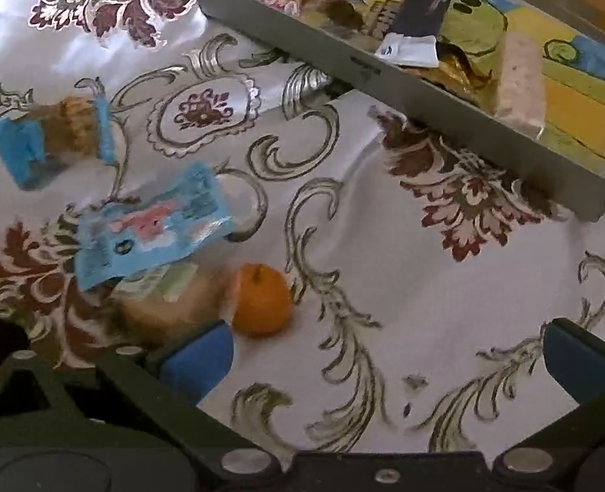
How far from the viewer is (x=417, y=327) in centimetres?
25.4

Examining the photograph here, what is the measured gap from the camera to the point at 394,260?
272 mm

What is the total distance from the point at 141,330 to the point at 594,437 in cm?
20.8

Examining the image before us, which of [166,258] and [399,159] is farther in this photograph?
[399,159]

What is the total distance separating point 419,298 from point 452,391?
0.182ft

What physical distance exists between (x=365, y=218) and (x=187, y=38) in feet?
0.722

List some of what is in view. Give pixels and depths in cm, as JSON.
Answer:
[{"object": "orange", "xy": [263, 301], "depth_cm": 24.1}]

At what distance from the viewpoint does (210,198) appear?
264 mm

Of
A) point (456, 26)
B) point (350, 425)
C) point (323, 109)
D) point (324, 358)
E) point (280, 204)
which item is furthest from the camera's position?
point (456, 26)

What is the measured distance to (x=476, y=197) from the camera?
0.901ft

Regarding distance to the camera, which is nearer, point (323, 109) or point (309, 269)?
point (309, 269)

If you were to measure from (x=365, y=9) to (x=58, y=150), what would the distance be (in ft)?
0.876

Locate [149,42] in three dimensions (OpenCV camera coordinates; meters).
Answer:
(-0.132, -0.162, 0.360)

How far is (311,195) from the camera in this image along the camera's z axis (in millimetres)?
280

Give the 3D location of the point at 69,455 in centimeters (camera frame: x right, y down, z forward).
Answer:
(-3.4, 2.9, 5.7)

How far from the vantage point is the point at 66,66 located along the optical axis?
1.052 feet

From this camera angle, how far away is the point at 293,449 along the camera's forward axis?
0.201 meters

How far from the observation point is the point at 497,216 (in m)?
0.269
